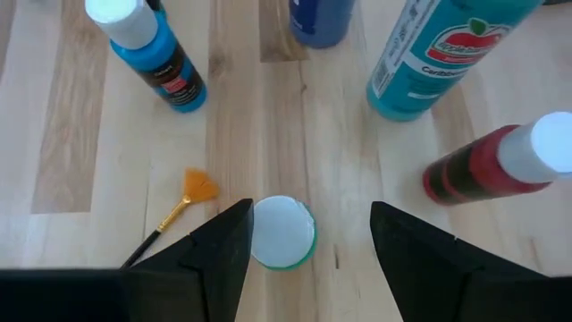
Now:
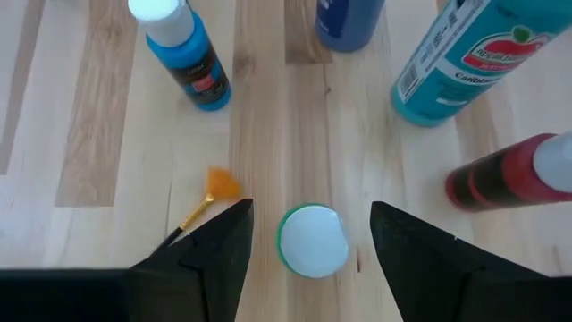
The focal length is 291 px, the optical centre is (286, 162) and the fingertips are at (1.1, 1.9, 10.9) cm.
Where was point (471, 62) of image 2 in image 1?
[435, 55]
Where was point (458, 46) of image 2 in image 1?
[421, 39]
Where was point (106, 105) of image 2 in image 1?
[81, 110]
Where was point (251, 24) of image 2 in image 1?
[226, 23]
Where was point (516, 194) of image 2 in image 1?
[484, 187]
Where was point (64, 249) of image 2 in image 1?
[41, 256]
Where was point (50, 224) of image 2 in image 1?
[27, 231]
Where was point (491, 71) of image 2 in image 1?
[455, 63]
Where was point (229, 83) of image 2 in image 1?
[204, 83]
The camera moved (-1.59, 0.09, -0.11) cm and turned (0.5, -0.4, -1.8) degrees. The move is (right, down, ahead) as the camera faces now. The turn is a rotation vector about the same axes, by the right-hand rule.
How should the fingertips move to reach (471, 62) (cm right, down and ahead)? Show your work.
Match in image 1: (435, 55)
Lens distortion: small
Corrected for the turn = (435, 55) rotated by (-0.5, 0.4, 1.8) degrees = (440, 62)
Disparity in x = 440 - 471 = -31 px
Pixels from centre = 440 - 286 = 154 px
Depth = (focal length × move right - pixels from centre × move ahead) / disparity = (291 × (-1.59) - 154 × (-0.11)) / (-31) = (-462.69 - (-16.94)) / (-31) = -445.75 / (-31) = 14.4 cm
Right of the camera ≈ 9.3 cm
Down from the camera ≈ -5.0 cm
Offset = (right, down, depth) - fingertips = (9.3, -5.0, 14.4) - (1.1, 1.9, 10.9) = (8.2, -6.9, 3.5) cm
If I closed now, would that point be between the fingertips? no
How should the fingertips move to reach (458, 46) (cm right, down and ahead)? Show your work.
Match in image 1: (421, 39)
Lens distortion: small
Corrected for the turn = (421, 39) rotated by (-0.5, 0.4, 1.8) degrees = (427, 46)
Disparity in x = 427 - 458 = -31 px
Pixels from centre = 427 - 286 = 141 px
Depth = (focal length × move right - pixels from centre × move ahead) / disparity = (291 × (-1.59) - 141 × (-0.11)) / (-31) = (-462.69 - (-15.51)) / (-31) = -447.18 / (-31) = 14.4 cm
Right of the camera ≈ 8.6 cm
Down from the camera ≈ -5.9 cm
Offset = (right, down, depth) - fingertips = (8.6, -5.9, 14.4) - (1.1, 1.9, 10.9) = (7.5, -7.8, 3.5) cm
If I closed now, would that point be between the fingertips? no
